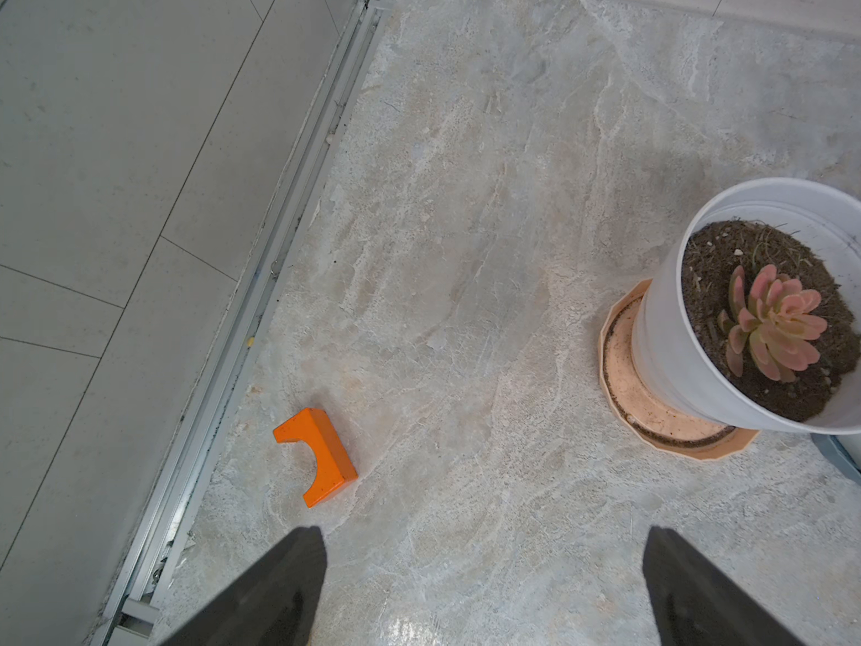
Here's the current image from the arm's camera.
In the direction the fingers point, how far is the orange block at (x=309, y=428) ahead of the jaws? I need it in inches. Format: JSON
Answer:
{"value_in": 5.7}
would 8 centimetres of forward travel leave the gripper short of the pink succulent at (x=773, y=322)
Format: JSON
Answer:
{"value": true}
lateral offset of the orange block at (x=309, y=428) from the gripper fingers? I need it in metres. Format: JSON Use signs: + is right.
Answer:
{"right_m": -0.126}
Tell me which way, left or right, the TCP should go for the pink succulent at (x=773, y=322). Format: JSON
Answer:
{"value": "right"}
